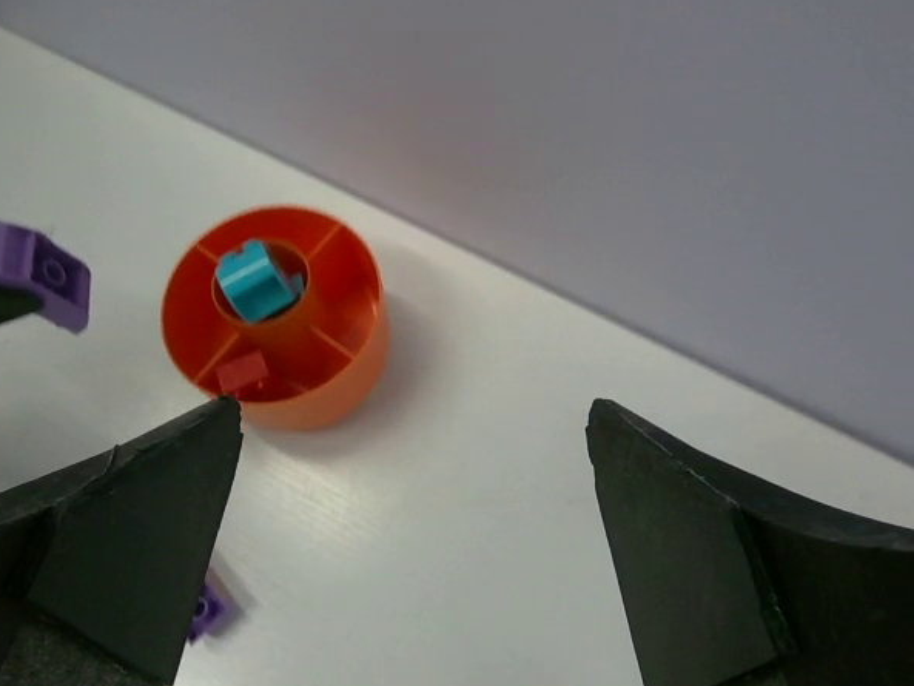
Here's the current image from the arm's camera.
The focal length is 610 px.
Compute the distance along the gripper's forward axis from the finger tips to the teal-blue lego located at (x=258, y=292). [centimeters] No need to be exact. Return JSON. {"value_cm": 16}
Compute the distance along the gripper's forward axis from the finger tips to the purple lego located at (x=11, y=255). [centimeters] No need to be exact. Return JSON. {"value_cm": 13}
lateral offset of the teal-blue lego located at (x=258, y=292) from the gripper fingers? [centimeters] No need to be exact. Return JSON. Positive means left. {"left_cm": 10}
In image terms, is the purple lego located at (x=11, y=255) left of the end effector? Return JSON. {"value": true}
